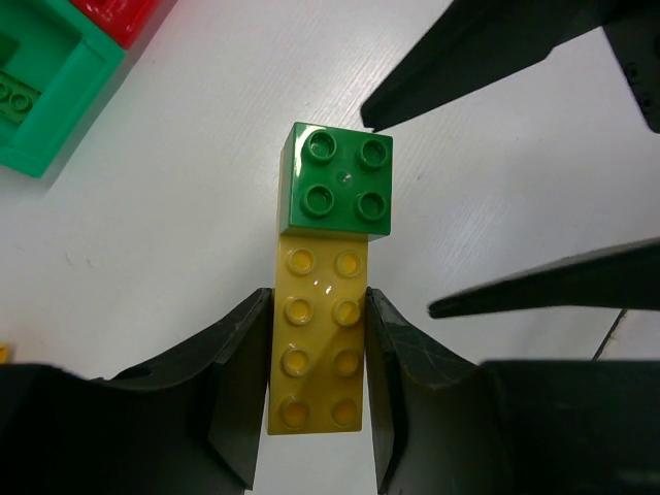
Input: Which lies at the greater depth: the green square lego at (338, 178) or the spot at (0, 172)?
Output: The spot at (0, 172).
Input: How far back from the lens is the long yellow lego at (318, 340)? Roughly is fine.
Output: Approximately 13 cm.
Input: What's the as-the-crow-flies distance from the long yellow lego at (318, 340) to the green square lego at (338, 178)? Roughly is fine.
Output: Approximately 5 cm.
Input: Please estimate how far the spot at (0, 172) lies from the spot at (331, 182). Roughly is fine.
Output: Approximately 34 cm.
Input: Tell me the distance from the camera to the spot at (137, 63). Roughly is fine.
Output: Approximately 34 cm.
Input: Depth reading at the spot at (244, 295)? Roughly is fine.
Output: Approximately 36 cm.
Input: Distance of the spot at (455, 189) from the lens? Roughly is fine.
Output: Approximately 38 cm.
